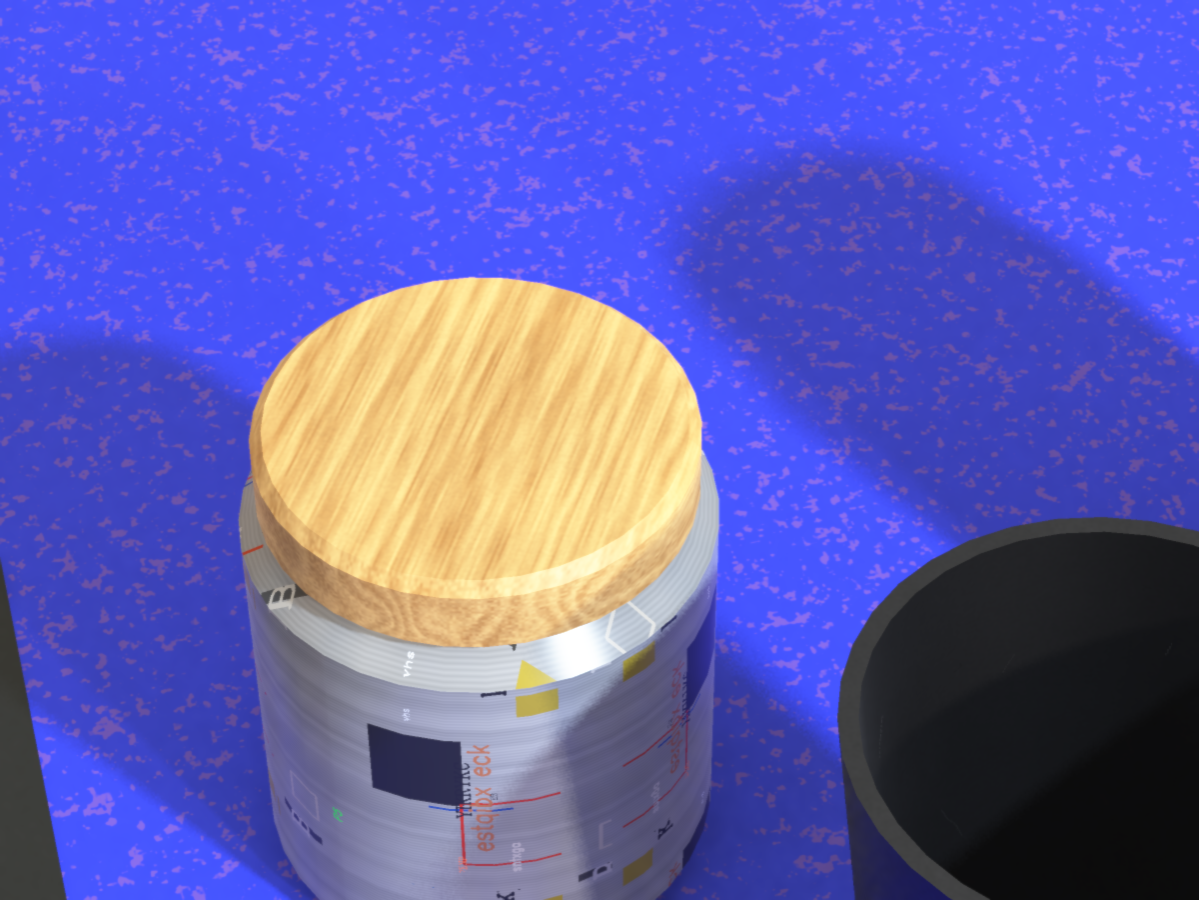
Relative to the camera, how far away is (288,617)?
1.672 ft

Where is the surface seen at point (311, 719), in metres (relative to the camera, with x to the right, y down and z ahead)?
(-0.046, 0.043, 0.521)

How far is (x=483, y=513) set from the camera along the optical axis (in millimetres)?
499

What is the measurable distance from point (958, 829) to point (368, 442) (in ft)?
0.36

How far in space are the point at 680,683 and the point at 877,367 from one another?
5.94 inches

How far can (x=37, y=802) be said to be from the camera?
58.1cm

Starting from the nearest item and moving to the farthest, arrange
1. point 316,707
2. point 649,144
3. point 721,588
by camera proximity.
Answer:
point 316,707 → point 721,588 → point 649,144

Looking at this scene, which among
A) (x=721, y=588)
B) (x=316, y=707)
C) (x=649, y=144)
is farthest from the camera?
(x=649, y=144)

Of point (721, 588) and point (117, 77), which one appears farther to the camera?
point (117, 77)

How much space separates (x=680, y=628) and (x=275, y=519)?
67 mm

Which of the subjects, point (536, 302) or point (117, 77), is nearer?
point (536, 302)

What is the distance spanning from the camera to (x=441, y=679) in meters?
0.50

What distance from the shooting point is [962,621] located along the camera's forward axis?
481 millimetres

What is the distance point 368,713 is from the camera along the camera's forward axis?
20.04 inches

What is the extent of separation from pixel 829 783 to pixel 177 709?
0.12 metres

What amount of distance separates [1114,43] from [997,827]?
0.27 m

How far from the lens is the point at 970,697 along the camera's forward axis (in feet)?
1.62

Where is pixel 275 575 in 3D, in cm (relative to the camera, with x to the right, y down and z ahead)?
(-5.1, 2.0, 51.3)

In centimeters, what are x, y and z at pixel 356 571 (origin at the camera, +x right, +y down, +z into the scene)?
(-3.7, 1.8, 49.2)

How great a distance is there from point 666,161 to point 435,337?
7.41 inches

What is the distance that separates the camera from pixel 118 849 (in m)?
0.57

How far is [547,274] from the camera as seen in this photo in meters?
0.68

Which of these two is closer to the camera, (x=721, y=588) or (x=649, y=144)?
(x=721, y=588)
